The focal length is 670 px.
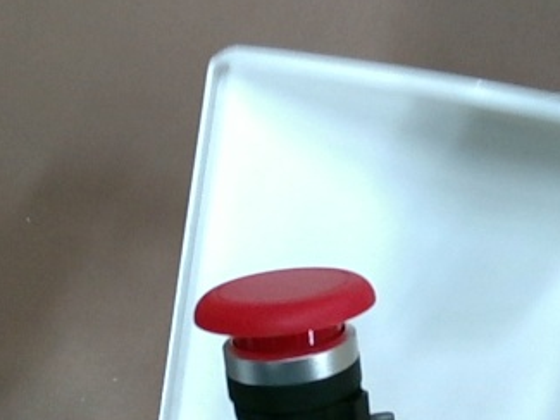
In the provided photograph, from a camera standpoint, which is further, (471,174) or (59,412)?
(59,412)

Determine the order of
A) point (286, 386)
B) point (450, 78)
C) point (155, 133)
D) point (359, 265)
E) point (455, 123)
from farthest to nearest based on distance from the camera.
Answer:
point (155, 133), point (450, 78), point (359, 265), point (455, 123), point (286, 386)

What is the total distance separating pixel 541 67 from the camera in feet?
1.18

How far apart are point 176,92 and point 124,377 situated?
180 mm

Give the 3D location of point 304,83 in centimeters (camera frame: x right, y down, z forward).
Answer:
(0.8, -4.1, 22.1)

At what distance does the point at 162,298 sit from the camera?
1.353 ft

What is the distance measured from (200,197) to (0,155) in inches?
8.74

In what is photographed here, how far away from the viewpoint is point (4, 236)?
16.49 inches

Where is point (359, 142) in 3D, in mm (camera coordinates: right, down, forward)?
(26, -22, 212)

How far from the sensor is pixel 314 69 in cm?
22.2

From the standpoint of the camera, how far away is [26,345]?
43.0 centimetres

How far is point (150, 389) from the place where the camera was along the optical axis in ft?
1.39

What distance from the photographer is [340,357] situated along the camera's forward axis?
13.9 centimetres

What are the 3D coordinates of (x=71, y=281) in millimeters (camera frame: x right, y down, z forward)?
(-125, 44, 418)

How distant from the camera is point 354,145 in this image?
213 mm

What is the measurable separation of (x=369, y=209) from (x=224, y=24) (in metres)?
0.20

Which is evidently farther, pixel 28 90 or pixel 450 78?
pixel 28 90

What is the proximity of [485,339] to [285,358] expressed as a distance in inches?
4.32

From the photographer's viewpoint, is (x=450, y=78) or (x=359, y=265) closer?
(x=359, y=265)

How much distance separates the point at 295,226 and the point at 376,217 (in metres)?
0.03

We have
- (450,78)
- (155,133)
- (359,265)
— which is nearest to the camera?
(359,265)

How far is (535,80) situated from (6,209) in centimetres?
31.7

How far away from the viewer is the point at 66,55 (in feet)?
1.30
